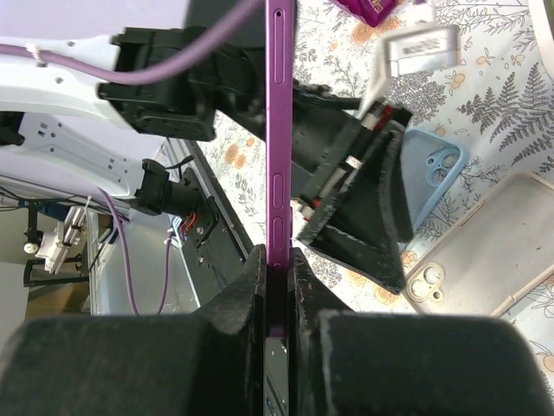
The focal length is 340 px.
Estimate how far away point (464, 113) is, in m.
0.333
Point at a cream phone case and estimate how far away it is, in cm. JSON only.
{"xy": [495, 255], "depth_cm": 28.3}
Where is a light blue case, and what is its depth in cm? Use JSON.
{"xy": [434, 160], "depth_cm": 34.2}
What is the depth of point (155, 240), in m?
0.776
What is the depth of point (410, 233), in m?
0.318
